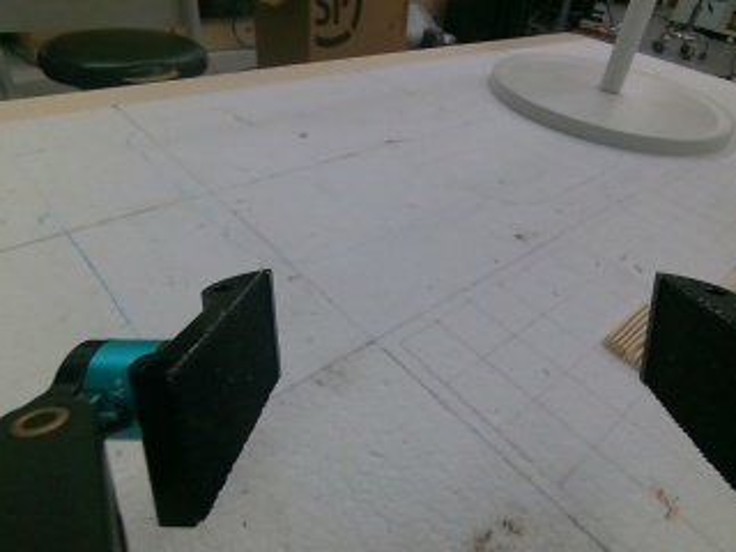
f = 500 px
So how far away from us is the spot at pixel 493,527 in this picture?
131 mm
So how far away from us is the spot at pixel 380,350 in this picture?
179 mm
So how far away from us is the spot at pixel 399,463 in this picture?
145 mm
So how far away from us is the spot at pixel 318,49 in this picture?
1684 mm
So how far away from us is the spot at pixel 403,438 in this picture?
152 mm
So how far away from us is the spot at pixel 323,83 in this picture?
399 mm
